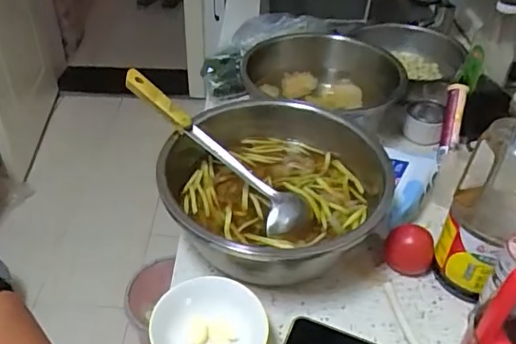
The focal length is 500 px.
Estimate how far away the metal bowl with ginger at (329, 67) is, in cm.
86.7
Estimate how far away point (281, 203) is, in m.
0.67
